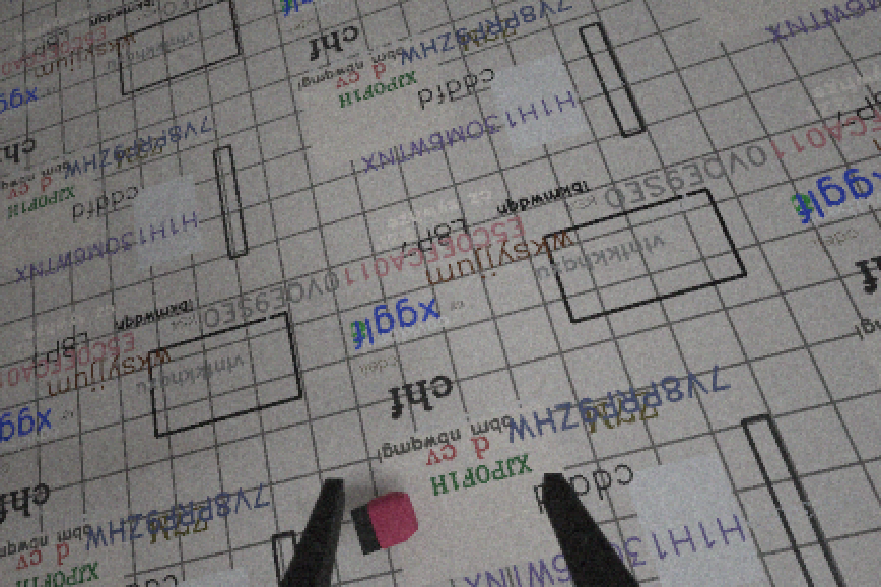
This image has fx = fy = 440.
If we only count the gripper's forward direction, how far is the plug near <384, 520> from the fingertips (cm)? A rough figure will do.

approximately 4 centimeters

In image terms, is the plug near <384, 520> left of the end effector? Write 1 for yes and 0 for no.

1

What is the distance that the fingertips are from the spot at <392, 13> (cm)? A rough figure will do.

approximately 30 centimeters

